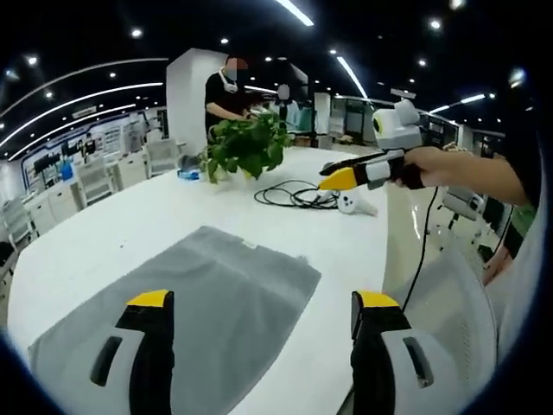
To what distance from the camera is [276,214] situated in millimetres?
551

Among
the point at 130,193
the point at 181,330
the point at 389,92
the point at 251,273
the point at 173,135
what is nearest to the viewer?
the point at 181,330

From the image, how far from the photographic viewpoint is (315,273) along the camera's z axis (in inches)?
13.54

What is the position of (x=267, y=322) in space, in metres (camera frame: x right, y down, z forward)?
(-0.005, 0.176, 0.250)

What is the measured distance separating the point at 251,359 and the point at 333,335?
128mm

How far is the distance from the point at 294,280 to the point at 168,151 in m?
2.841

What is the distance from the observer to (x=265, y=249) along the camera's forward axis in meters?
0.411

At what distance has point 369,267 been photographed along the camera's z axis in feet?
1.138

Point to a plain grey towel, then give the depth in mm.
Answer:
(199, 303), 275 mm

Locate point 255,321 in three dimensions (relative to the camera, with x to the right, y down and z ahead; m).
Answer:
(-0.024, 0.175, 0.252)

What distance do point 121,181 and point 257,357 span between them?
2.729 metres

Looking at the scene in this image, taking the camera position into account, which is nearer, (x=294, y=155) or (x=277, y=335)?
(x=277, y=335)

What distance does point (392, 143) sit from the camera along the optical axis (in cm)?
20.8

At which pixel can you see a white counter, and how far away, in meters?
(112, 216), 0.533 meters

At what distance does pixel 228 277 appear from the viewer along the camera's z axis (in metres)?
0.335

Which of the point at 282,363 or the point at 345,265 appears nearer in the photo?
the point at 282,363

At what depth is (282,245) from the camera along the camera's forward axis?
426 mm

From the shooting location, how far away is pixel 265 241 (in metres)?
0.439

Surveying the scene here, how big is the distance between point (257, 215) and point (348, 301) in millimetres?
355
